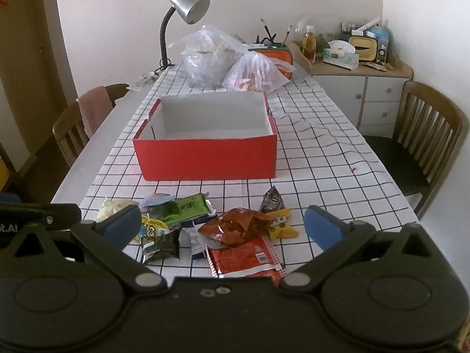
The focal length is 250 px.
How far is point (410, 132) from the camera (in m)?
1.002
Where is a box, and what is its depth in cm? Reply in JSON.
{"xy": [233, 122], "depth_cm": 65.1}
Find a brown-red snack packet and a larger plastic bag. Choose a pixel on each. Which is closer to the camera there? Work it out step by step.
Brown-red snack packet: at (237, 226), depth ≈ 34.2 cm
Larger plastic bag: at (209, 51), depth ≈ 88.3 cm
Depths: 34.2 < 88.3
Closer to the camera: brown-red snack packet
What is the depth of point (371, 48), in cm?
104.6
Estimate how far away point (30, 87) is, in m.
1.867
